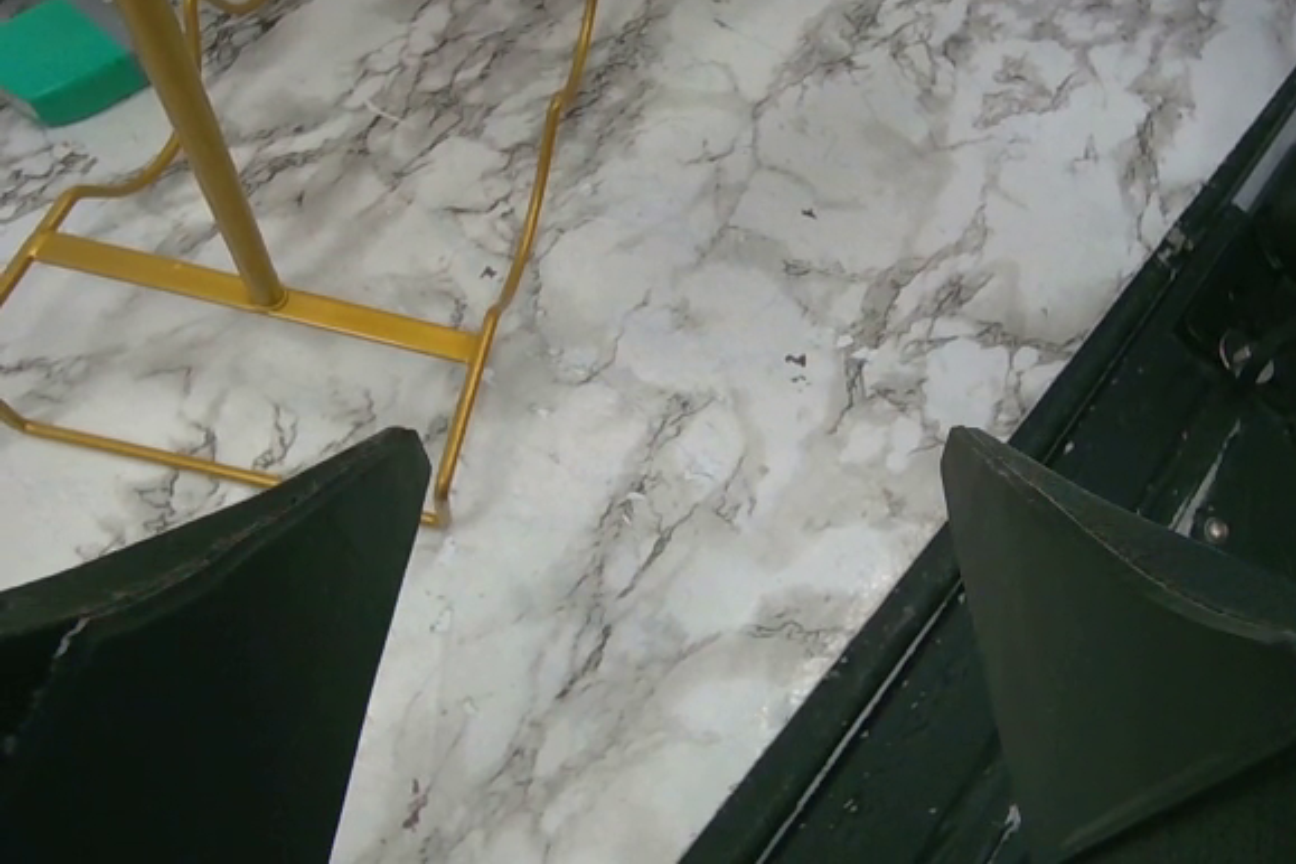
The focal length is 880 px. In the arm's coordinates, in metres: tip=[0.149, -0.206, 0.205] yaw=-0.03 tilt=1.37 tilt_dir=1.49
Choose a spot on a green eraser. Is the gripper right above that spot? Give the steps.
Green eraser: pixel (61, 68)
Going straight down, the gripper lands at: (583, 637)
Gap right in the picture: about -0.225 m
Gap up in the picture: about 0.204 m
Picture right, in the arm's axes = (cos(yaw), sin(yaw)) = (cos(-0.03), sin(-0.03)) = (1.000, -0.030)
Picture up, in the arm's axes = (-sin(yaw), cos(yaw)) = (0.030, 1.000)
Move = gap right * picture right + gap up * picture up = -0.225 * (1.000, -0.030) + 0.204 * (0.030, 1.000) = (-0.219, 0.211) m
Target = tip + move = (0.149, -0.206) + (-0.219, 0.211) = (-0.070, 0.005) m
Length of the move = sqrt((-0.219)^2 + 0.211^2) = 0.304 m
Lined up (within 0.02 m)? 0.304 >= 0.02, so no
